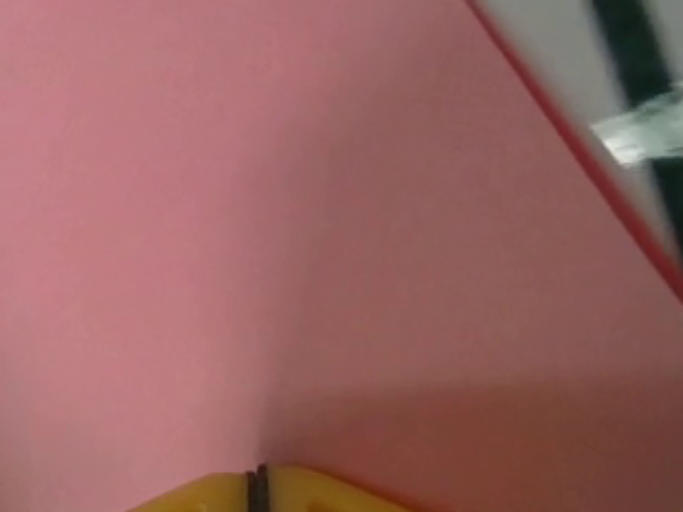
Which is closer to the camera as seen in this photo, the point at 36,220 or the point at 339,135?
the point at 339,135

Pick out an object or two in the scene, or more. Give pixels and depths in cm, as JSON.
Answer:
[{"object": "paper", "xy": [242, 170], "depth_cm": 8.6}]

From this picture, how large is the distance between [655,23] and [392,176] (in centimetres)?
2.4

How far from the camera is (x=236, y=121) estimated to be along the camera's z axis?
0.279 feet

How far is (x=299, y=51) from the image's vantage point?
0.258 ft

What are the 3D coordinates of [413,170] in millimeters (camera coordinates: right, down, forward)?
(6, -7, 75)

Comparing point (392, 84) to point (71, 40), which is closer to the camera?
point (392, 84)

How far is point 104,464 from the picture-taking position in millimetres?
114

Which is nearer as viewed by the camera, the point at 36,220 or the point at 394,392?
the point at 394,392

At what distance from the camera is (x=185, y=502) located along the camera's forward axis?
8.2 cm

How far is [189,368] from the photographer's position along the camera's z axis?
98 mm

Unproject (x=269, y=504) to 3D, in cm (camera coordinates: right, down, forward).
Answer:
(-0.7, 2.3, 8.2)

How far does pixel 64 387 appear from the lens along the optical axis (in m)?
0.115

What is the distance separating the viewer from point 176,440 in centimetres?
10.3

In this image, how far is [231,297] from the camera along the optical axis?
3.61 inches

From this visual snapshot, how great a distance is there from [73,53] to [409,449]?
0.057 m

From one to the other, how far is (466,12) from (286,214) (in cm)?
2.6
